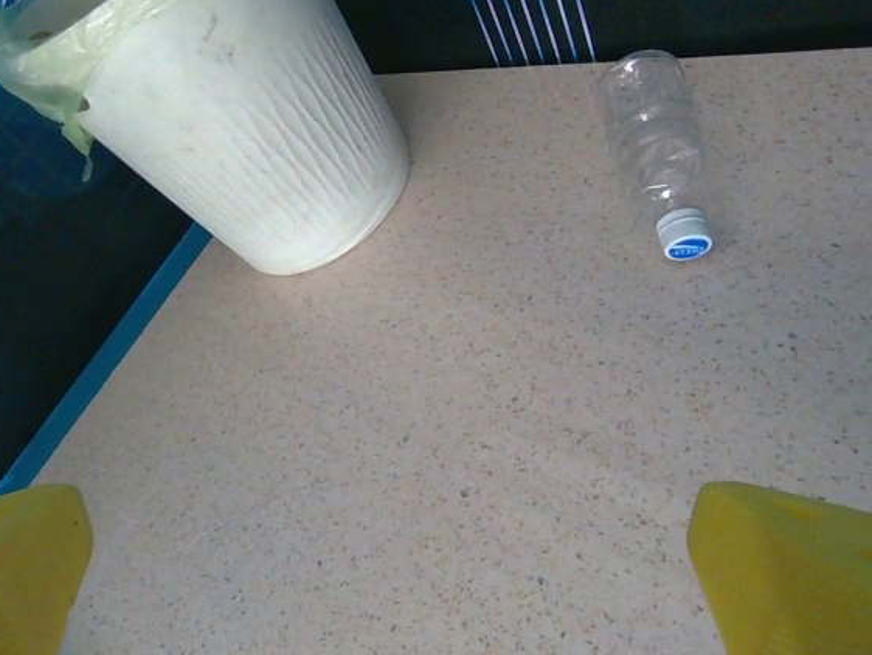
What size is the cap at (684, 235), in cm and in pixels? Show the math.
Physical size ≈ 3.4 cm
Opposite edges: (676, 210), (692, 258)
Size in pixels = √((692 − 676)² + (258 − 210)²) = 51 px
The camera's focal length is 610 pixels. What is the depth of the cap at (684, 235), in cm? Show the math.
Depth = focal length × physical size / size in pixels = 610 × 3.4 / 51 = 40.7 cm
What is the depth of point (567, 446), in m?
0.385
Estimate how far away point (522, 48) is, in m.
0.635
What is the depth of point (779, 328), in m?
0.363
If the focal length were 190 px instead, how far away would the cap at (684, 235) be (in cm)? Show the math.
Depth = focal length × physical size / size in pixels = 190 × 3.4 / 51 = 12.7 cm
